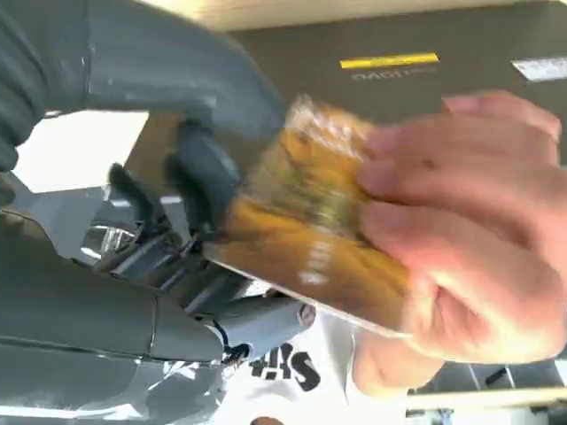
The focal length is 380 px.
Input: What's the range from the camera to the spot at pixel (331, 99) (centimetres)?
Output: 26.8 centimetres
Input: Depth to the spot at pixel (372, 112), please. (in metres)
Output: 0.251 metres
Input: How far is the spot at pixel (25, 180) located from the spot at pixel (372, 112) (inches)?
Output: 21.2 inches
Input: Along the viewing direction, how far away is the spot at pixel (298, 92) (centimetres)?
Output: 28.0 centimetres
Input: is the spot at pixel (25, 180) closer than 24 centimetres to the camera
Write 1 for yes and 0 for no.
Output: 0
